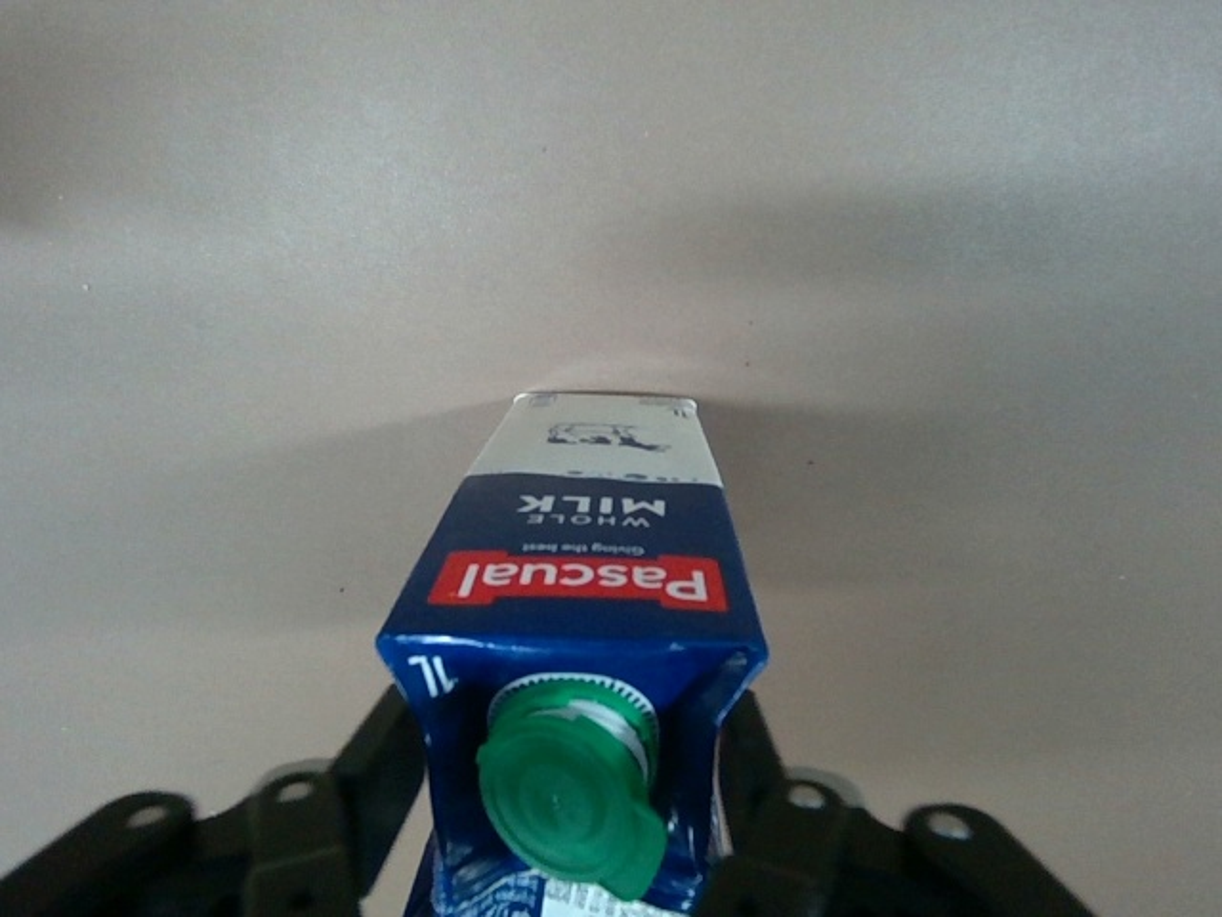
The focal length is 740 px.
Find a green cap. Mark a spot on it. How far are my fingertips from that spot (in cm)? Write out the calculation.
Where the fingertips would meet: at (570, 746), depth ≈ 16.4 cm
Green cap: at (569, 749), depth ≈ 11.6 cm
Forward = object depth − fingertip depth = 11.6 − 16.4 = -4.8 cm
Right of the fingertips ≈ 0.3 cm
Down from the fingertips ≈ -1.8 cm
Distance = √(forward² + right² + down²) = √((-4.8)² + 0.3² + (-1.8)²) = 5.1 cm
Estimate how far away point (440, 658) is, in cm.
12.6
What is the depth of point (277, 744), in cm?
36.1
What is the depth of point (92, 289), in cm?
29.4
